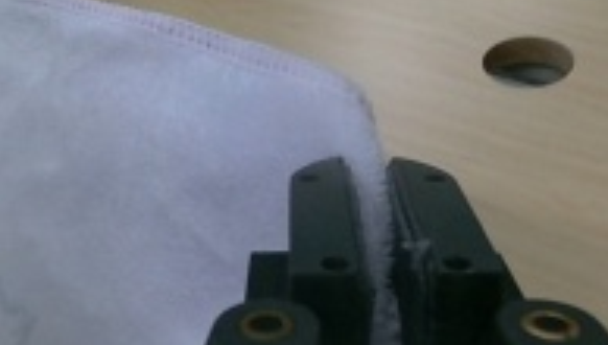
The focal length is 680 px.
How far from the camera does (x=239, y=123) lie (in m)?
0.120

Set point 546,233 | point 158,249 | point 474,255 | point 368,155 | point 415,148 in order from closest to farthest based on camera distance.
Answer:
point 474,255, point 368,155, point 158,249, point 546,233, point 415,148

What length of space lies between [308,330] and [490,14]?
1.289 feet

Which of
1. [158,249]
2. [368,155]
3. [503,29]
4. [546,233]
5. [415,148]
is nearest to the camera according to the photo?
[368,155]

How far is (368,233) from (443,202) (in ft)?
0.036

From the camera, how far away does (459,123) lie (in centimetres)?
35.6

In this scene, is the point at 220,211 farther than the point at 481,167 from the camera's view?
No

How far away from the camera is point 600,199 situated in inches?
11.85

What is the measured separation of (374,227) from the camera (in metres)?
0.094

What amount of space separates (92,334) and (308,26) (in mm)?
344

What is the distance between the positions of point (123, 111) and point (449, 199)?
75mm

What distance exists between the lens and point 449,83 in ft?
1.254

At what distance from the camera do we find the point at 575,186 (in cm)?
30.9

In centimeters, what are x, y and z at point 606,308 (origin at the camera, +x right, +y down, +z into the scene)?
(11.6, 5.3, 26.1)

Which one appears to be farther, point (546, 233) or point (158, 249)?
point (546, 233)

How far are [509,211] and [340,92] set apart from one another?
21.6 cm

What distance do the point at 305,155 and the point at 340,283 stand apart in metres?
0.040

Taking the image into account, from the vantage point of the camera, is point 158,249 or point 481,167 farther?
point 481,167

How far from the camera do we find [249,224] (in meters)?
0.115

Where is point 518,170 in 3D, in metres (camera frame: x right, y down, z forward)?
(0.102, -0.001, 0.323)

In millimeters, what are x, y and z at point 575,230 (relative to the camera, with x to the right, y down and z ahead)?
(116, 25, 292)

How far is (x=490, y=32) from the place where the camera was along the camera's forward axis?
1.344 feet

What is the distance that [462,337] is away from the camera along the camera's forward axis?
7.6 cm
